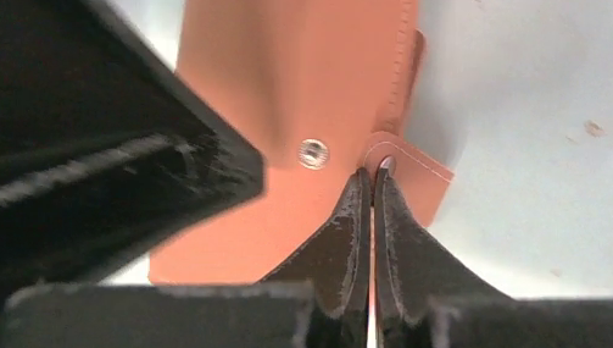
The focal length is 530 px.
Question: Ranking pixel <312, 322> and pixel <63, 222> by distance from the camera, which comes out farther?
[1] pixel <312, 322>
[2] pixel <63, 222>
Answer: [2] pixel <63, 222>

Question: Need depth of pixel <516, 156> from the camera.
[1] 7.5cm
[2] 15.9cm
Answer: [2] 15.9cm

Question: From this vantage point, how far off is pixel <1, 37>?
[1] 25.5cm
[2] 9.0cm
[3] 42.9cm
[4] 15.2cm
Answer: [2] 9.0cm

